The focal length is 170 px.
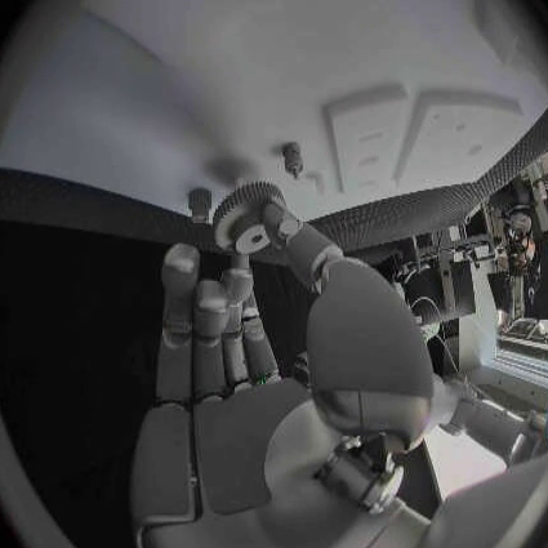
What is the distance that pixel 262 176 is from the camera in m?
0.146

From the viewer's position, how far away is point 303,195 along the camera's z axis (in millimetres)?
190

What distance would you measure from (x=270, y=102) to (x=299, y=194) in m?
0.111

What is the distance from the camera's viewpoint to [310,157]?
0.131 meters

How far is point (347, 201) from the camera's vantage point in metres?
0.218

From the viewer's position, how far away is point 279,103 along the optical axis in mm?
82

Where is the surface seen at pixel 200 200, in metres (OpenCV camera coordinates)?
(-0.066, -0.053, 0.143)

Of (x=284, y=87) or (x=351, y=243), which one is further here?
(x=351, y=243)

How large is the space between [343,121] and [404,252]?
1.456m

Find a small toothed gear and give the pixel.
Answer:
[245,215]

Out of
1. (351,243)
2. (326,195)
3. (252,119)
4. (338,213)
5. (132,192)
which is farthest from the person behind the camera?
(351,243)

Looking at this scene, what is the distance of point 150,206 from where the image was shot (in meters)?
0.148

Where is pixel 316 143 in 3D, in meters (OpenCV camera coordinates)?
(0.032, -0.079, 0.115)

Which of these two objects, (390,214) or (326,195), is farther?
(390,214)

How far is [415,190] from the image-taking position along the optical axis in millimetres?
183

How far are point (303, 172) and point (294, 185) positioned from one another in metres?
0.021

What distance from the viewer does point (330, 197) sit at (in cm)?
20.4

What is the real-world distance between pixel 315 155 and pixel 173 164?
11.1 centimetres
